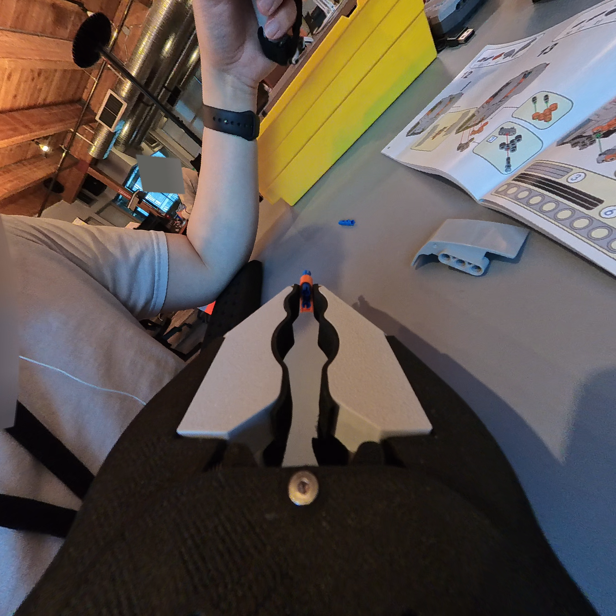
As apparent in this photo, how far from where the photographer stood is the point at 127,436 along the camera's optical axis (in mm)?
63

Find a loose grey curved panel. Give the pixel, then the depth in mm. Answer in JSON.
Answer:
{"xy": [466, 246], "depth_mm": 135}

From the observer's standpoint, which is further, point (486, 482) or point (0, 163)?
point (0, 163)

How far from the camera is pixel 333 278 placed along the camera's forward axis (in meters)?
0.238

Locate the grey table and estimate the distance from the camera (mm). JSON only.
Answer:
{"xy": [433, 333], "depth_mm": 140}

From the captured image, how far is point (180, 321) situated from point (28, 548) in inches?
140.52

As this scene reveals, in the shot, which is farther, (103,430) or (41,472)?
(103,430)

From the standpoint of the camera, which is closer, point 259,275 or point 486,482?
point 486,482

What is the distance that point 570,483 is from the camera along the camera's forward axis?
3.21 inches

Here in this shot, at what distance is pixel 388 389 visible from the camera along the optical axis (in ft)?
0.245

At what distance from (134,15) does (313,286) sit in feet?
25.397

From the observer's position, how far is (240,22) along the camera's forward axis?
23.1 centimetres

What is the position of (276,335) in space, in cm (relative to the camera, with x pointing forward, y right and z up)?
(9.6, -1.2, -1.0)

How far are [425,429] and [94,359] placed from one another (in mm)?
308

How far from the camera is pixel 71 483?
200mm

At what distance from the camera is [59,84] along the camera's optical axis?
179.22 inches

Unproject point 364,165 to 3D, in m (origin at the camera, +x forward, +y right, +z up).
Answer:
(0.316, 0.070, 0.174)

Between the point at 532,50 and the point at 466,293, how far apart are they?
0.201m

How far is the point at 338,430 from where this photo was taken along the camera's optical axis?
7.2 centimetres

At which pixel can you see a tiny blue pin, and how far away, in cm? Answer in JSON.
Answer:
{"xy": [346, 222], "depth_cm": 26.3}
